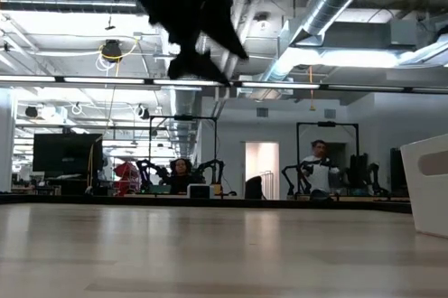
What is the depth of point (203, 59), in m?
0.44
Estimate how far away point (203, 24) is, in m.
0.35
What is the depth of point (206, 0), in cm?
35.0
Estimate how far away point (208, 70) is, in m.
0.43
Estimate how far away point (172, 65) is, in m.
0.45
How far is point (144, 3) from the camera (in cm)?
40.5
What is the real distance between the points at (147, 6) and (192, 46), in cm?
8.1
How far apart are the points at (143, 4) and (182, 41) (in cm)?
7.5
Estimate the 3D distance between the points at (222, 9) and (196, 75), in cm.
9.7
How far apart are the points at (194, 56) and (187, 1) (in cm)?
10.3
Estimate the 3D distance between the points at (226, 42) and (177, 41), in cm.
8.8
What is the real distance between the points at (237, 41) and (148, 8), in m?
0.14
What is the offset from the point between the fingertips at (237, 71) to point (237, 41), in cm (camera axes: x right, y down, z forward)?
-0.5, -2.9, -3.0
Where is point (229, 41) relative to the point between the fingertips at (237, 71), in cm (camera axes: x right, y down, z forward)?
-1.4, -2.6, -3.5
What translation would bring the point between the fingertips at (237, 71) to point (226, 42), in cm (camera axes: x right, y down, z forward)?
-1.9, -2.4, -3.8
